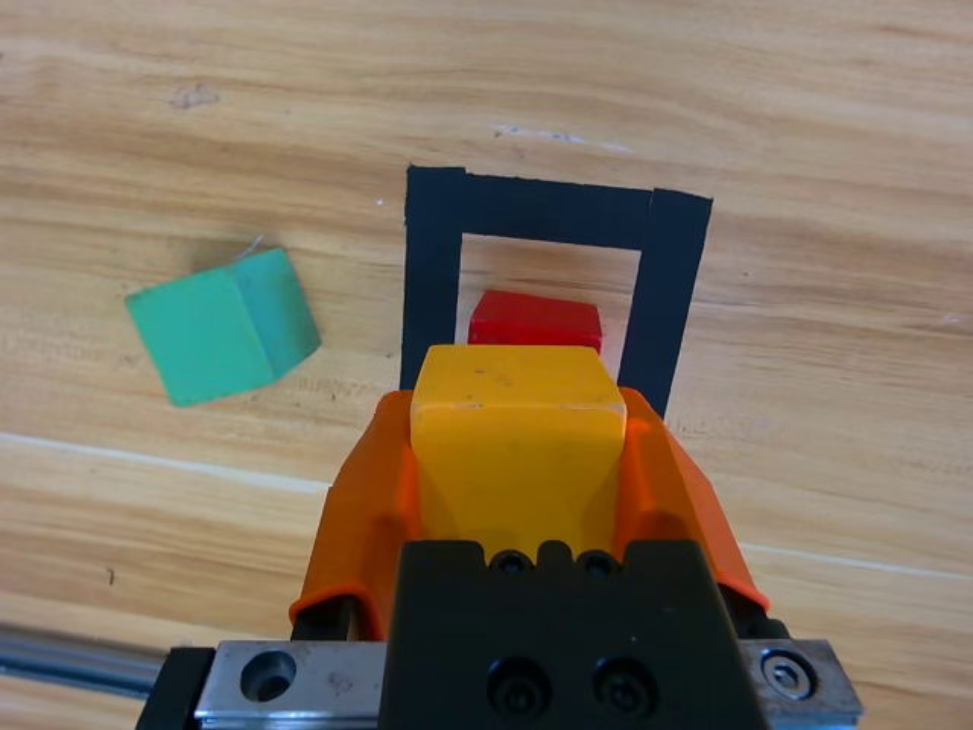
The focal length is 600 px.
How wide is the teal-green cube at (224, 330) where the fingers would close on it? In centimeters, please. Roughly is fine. 5 centimeters
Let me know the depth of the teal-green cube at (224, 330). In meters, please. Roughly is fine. 0.19 meters
